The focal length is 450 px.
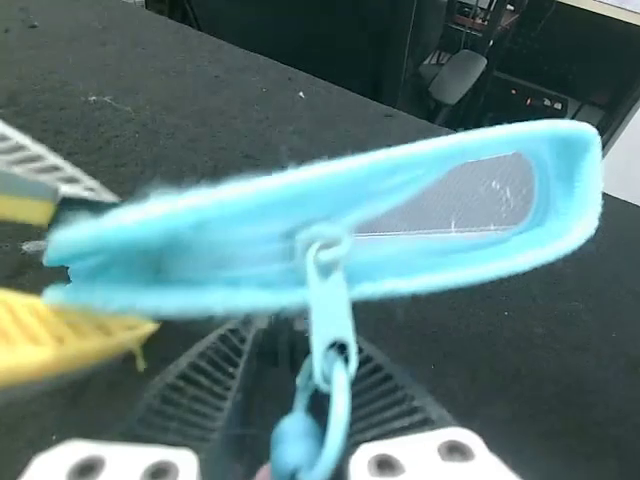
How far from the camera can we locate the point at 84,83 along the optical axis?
15.36 inches

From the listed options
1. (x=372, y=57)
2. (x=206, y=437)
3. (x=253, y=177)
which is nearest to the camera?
(x=206, y=437)

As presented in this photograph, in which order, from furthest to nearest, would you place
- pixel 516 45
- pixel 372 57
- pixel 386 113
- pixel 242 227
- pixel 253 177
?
1. pixel 516 45
2. pixel 372 57
3. pixel 386 113
4. pixel 253 177
5. pixel 242 227

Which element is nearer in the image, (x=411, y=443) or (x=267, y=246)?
(x=411, y=443)

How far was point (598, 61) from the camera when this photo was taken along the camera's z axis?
1402 millimetres

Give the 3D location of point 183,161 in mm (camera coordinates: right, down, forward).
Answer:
(-108, -58, 333)

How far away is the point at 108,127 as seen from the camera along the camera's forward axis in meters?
0.349

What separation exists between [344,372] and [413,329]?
16.0 cm

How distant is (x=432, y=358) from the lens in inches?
9.57

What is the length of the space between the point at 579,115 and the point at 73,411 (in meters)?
1.747

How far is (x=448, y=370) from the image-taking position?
239 millimetres

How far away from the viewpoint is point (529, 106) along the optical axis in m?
1.474

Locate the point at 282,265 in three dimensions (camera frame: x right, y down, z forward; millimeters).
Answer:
(-14, 7, 127)

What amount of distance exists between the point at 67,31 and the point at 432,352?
0.474 m

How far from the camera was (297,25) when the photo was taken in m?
0.645

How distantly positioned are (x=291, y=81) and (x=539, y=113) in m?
1.284

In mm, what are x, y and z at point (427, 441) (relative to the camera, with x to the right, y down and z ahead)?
(18, 37, 83)

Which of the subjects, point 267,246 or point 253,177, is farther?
point 253,177

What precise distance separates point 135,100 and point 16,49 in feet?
0.466

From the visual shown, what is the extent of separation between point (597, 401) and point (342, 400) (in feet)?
0.673

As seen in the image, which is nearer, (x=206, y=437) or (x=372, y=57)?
(x=206, y=437)

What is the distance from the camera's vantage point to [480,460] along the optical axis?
0.079 m

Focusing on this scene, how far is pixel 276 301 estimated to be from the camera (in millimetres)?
119
